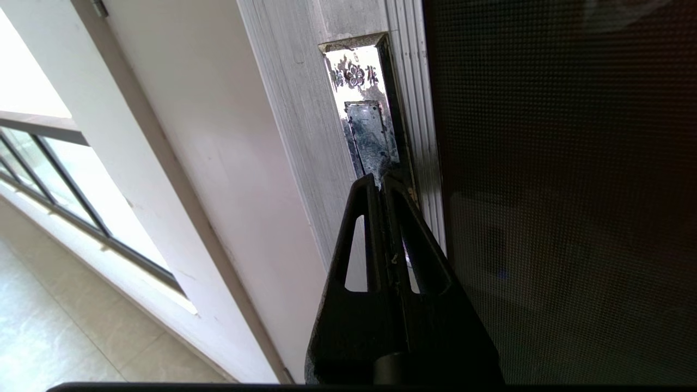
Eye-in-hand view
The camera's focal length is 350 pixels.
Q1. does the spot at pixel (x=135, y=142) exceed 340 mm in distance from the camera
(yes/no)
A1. Yes

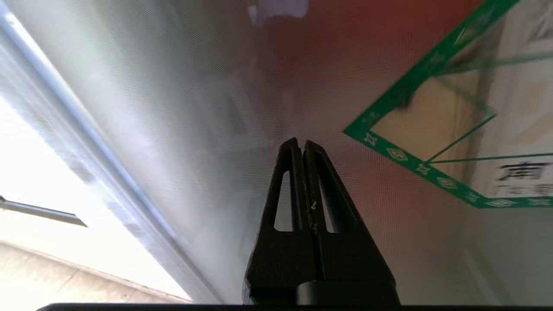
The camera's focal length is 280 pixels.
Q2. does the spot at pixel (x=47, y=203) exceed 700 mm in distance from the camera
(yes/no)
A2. Yes

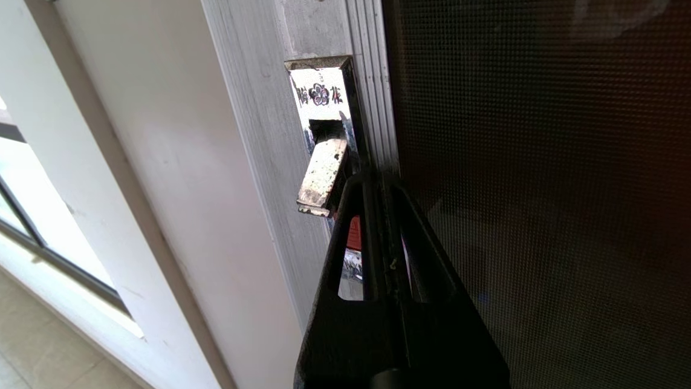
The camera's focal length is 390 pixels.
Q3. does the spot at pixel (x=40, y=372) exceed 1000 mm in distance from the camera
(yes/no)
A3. Yes

